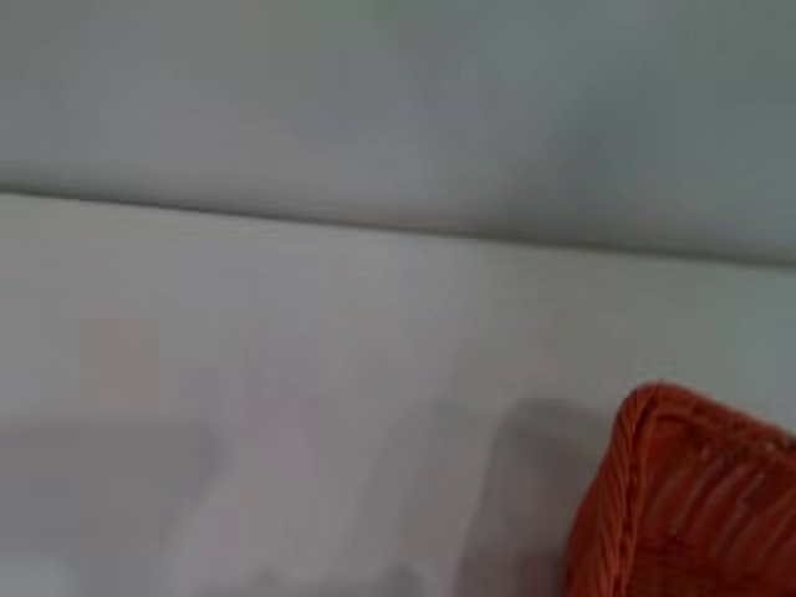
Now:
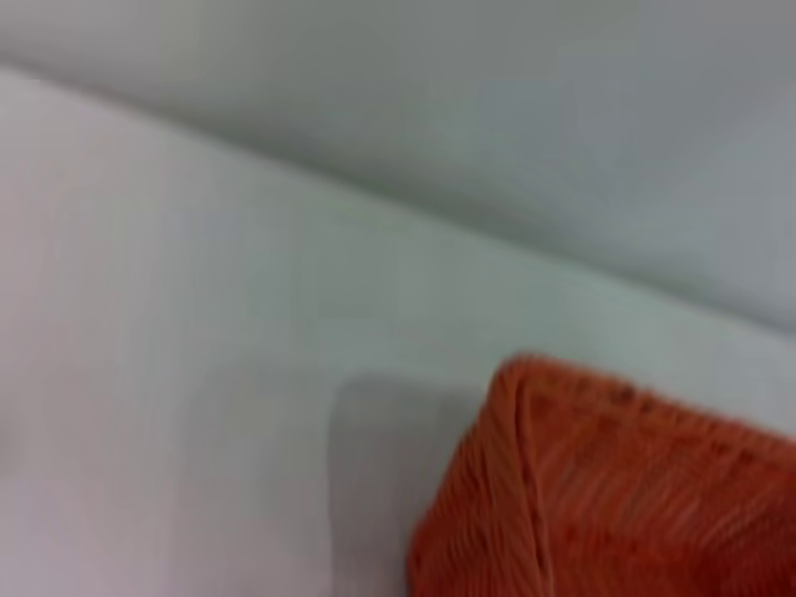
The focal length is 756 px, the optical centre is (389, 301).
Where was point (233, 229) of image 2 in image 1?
[530, 309]
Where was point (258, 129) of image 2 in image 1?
[531, 223]
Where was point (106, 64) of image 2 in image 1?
[423, 200]
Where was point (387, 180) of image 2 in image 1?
[637, 242]
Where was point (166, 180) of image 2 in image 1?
[477, 280]
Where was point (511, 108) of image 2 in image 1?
[744, 174]
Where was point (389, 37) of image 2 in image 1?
[636, 146]
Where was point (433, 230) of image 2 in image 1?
[684, 279]
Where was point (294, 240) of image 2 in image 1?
[574, 309]
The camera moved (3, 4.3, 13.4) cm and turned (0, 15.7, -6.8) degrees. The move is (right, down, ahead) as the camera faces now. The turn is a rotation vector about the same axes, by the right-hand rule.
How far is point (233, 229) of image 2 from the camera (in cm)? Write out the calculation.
Same point in image 1: (530, 309)
Lens distortion: small
Without the rotation = (530, 309) rotated by (0, -15.7, 6.8) degrees = (320, 313)
Disparity in x = 320 - 233 = 87 px
Pixels from centre = 320 - 389 = -69 px
Depth = (focal length * move right - pixels from centre * move ahead) / disparity = (756 * 3 - (-69) * 13.4) / 87 = (2268 - (-924.6)) / 87 = 3192.6 / 87 = 36.7 cm
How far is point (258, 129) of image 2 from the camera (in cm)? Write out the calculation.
Same point in image 1: (531, 223)
Lens distortion: small
Without the rotation = (531, 223) rotated by (0, -15.7, 6.8) degrees = (331, 229)
Disparity in y = 229 - 129 = 100 px
Pixels from centre = 229 - 301 = -72 px
Depth = (focal length * move down - pixels from centre * move ahead) / disparity = (756 * 4.3 - (-72) * 13.4) / 100 = (3250.8 - (-964.8)) / 100 = 4215.6 / 100 = 42.2 cm
